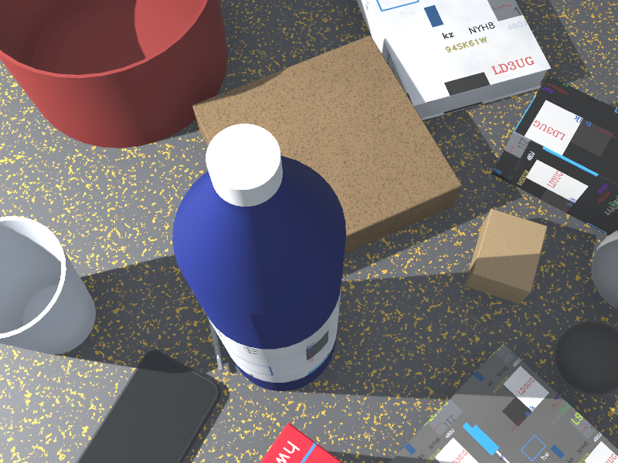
> Tell me how far into the scene the box @ (506, 256) sits, measured from the camera. Reply in plain English.
About 21.5 inches.
> Tell me how far into the scene the bottle @ (264, 257) sits, measured from the camera. Reply in plain English.
About 12.0 inches.
> Tell me how far into the scene the cup @ (37, 287) sits, measured from the camera. Reply in plain English.
About 22.4 inches.
> Tell me how far into the scene the spot at pixel (606, 93) sits, measured from the camera. Reply in plain English.
About 25.4 inches.
